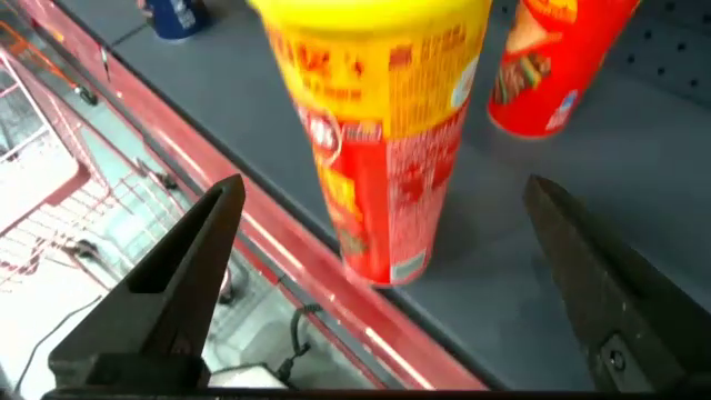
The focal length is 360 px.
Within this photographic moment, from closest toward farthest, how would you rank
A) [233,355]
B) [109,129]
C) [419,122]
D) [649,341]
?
[649,341]
[419,122]
[233,355]
[109,129]

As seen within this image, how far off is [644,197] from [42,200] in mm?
796

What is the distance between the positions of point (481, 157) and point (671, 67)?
0.588ft

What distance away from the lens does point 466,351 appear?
0.751ft

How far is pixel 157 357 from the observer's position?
6.5 centimetres

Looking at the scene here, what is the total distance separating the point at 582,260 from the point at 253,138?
0.30 meters

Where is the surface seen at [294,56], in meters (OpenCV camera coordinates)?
(-0.014, -0.034, 0.087)

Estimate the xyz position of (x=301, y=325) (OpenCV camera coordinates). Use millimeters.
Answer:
(-167, 393, 1147)

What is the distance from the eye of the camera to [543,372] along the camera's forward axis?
22.0 cm

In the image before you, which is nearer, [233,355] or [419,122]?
[419,122]

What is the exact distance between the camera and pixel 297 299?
116.5cm

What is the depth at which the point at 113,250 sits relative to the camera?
1382 millimetres

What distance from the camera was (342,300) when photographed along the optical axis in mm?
274

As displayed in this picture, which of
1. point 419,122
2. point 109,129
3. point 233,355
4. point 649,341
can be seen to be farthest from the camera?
point 109,129

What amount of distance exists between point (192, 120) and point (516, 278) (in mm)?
320

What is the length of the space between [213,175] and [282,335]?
0.96 metres

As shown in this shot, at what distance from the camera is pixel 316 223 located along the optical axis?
0.28m

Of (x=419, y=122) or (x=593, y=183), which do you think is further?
(x=593, y=183)

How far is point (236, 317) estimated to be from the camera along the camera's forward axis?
124.0cm

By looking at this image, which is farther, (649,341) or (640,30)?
(640,30)

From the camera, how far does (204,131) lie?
353 millimetres

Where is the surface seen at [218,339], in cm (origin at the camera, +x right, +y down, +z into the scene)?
(-45.5, 46.5, 121.5)

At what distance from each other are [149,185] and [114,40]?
1.14 m
